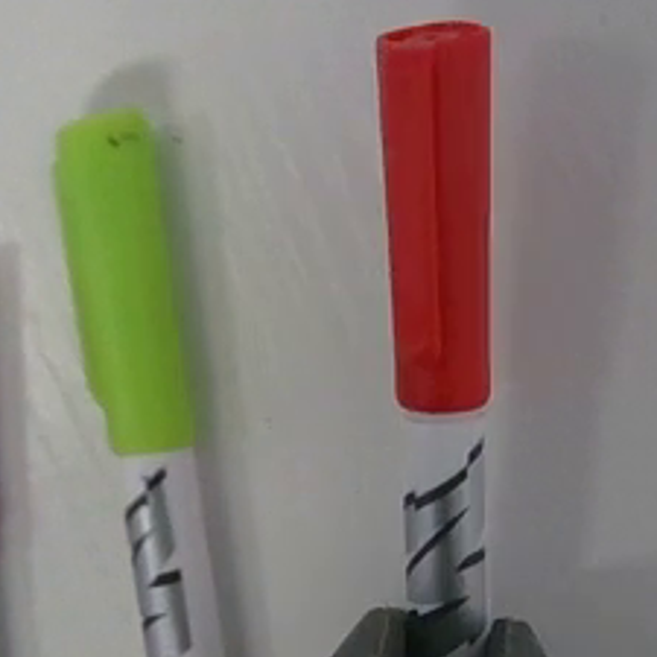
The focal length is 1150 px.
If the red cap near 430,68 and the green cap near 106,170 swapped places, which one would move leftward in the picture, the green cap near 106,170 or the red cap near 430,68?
the red cap
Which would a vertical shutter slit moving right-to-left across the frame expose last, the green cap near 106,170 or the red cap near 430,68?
the green cap
